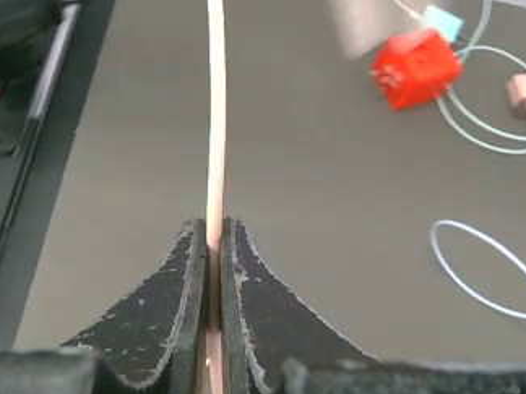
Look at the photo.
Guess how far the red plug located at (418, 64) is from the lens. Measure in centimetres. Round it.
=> 65 centimetres.
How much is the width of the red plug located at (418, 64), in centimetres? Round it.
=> 8 centimetres.
